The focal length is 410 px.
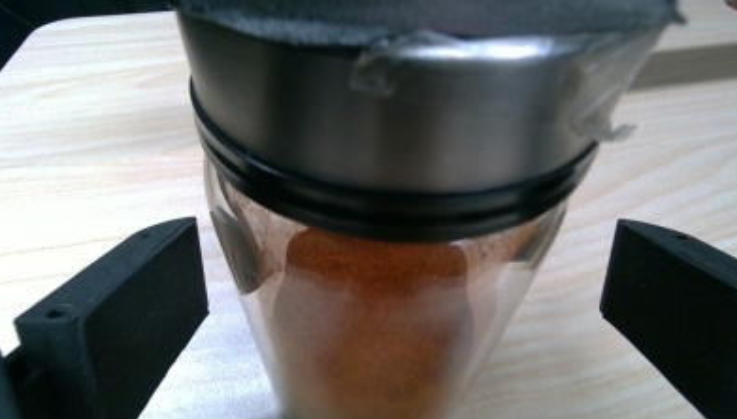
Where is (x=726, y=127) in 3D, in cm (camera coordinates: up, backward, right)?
(4.0, -19.9, 17.5)

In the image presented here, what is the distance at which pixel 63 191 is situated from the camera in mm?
178

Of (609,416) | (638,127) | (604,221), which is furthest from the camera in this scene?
(638,127)

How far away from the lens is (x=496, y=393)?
106mm

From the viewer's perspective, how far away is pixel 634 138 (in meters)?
0.192

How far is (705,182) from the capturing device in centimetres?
17.0

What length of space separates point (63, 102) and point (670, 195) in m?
0.303

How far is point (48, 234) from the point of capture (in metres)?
0.158

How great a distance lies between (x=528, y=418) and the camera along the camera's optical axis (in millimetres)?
102

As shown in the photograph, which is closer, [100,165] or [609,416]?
[609,416]

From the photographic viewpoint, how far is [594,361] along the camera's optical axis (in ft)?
0.374

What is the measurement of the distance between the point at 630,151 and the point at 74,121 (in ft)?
0.909

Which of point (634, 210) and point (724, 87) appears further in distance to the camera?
point (724, 87)

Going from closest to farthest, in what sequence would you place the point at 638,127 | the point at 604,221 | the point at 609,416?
the point at 609,416 < the point at 604,221 < the point at 638,127

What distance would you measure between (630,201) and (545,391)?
94mm

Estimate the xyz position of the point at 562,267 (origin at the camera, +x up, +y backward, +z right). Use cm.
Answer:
(-1.9, -13.8, 6.5)

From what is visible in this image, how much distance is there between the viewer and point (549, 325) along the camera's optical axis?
12.2 cm

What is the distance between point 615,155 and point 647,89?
2.89 inches

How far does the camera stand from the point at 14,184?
18.1 centimetres

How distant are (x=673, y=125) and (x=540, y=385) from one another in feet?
0.539

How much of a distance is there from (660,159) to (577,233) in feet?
0.226

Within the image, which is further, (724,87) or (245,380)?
(724,87)

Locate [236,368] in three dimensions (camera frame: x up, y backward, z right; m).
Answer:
(-0.043, -0.110, -0.036)
